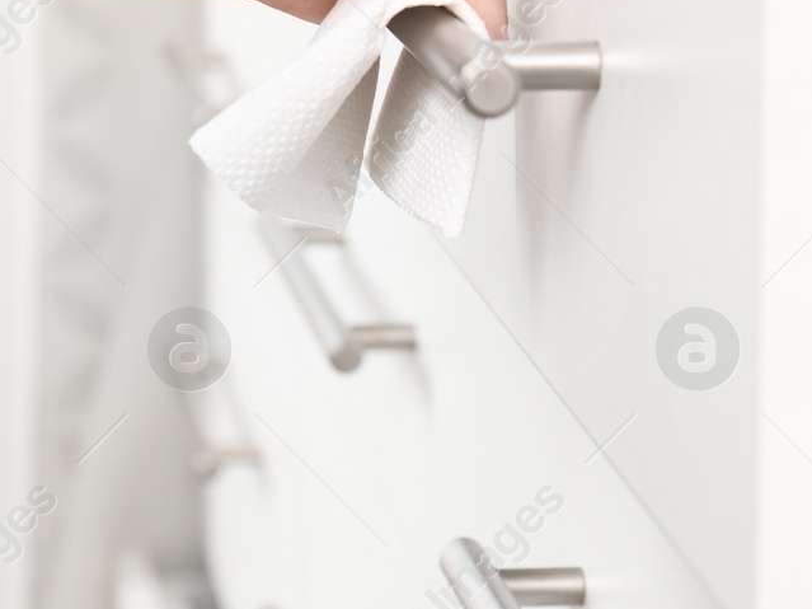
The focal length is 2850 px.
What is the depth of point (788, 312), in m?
0.593
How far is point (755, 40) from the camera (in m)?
0.585
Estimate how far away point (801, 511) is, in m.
0.596
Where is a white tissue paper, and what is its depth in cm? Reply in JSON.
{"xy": [336, 109], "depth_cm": 72.8}
